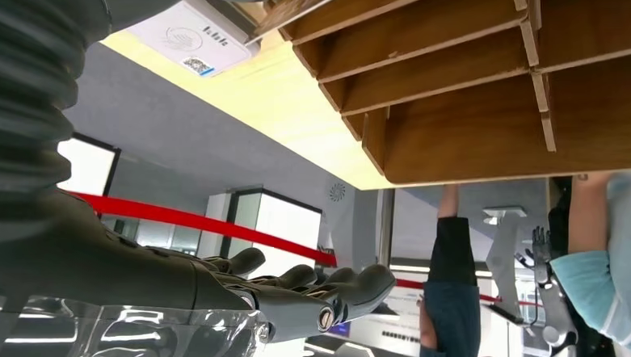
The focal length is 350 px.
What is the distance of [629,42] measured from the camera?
132 millimetres

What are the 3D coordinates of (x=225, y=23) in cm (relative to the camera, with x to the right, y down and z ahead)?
(-7.1, -12.1, 27.2)

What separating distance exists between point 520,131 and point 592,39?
0.060 m

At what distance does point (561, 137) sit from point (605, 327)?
2.548 feet

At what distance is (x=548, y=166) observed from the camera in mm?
178

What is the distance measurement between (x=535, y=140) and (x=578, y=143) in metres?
0.018

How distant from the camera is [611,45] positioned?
5.33 inches

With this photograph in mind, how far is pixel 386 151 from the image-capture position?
240 millimetres

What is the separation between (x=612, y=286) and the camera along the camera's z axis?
0.707 metres

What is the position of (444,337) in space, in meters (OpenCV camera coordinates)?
(0.714, 0.880, 1.916)

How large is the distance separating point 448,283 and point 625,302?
1.336 m

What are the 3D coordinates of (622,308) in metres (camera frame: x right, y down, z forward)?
(0.603, 0.257, 0.692)

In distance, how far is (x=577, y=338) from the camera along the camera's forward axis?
5.100 feet

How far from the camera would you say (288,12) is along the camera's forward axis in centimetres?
14.0

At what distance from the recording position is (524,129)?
19.1 cm

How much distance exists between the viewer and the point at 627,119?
0.166 meters
